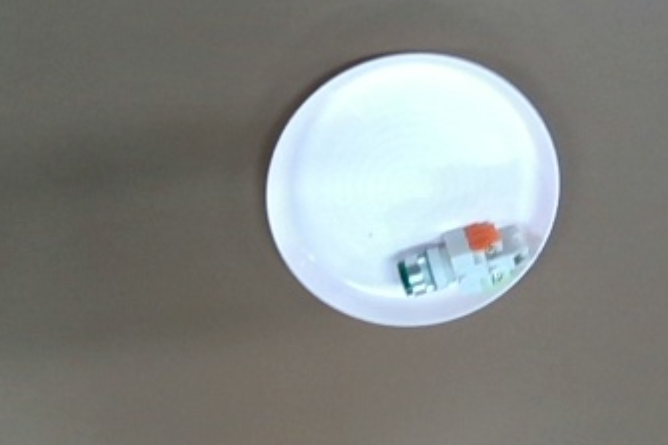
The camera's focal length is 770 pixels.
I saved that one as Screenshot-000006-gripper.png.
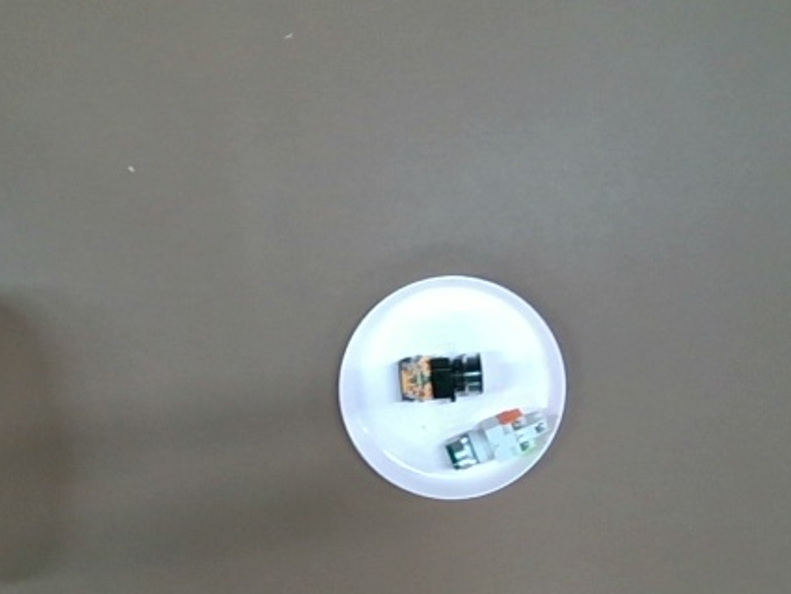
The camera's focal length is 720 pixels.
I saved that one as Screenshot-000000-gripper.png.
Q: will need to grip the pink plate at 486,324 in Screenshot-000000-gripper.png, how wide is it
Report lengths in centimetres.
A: It measures about 18.6 cm.
